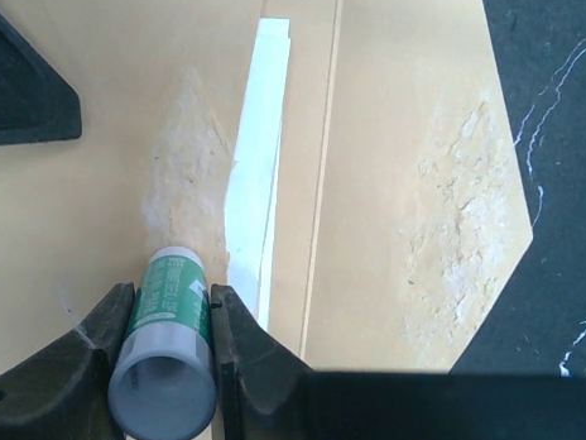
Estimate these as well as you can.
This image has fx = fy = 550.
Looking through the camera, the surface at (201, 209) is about 16.2 cm away.
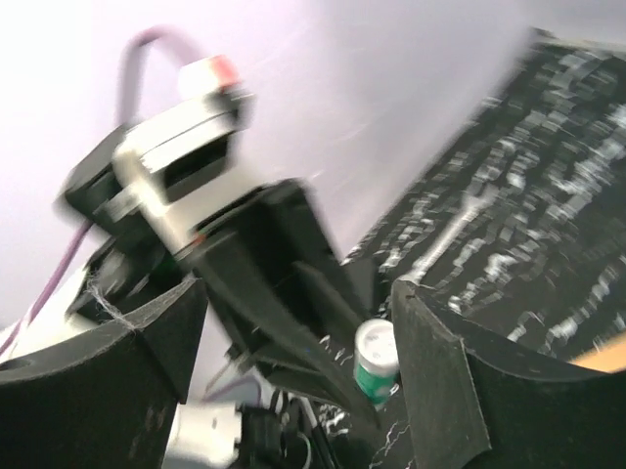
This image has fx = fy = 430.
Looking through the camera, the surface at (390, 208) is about 79.1 cm away.
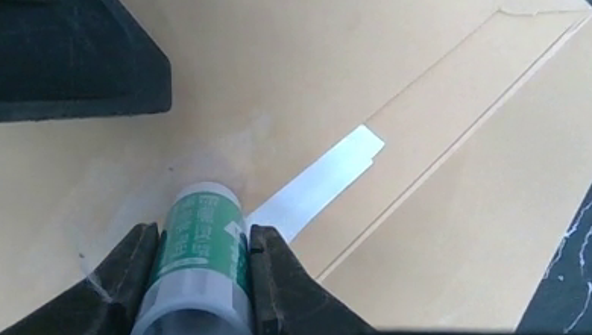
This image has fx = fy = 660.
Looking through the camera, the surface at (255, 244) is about 13.0 cm away.
